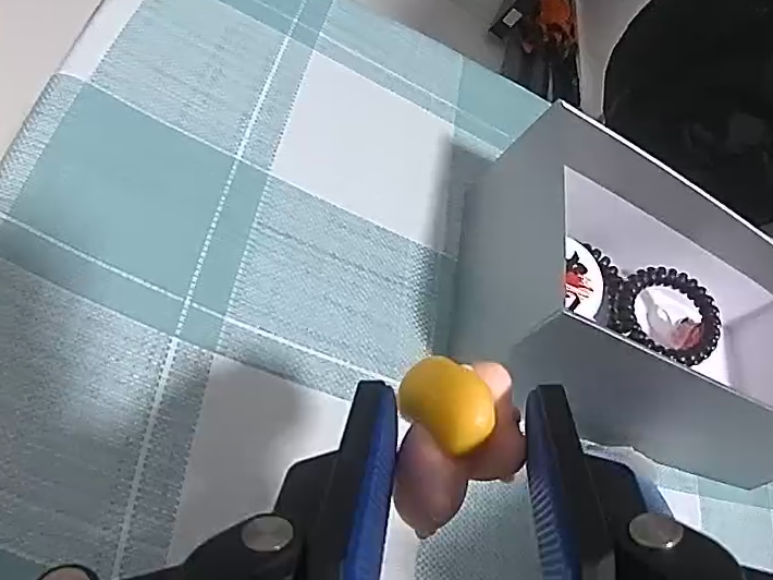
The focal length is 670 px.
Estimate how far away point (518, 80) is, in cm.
112.8
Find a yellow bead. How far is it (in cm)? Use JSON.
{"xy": [442, 397], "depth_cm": 11.6}
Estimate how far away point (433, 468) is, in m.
0.116
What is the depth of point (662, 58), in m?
0.633
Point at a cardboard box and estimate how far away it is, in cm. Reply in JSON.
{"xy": [744, 417], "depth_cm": 23.3}
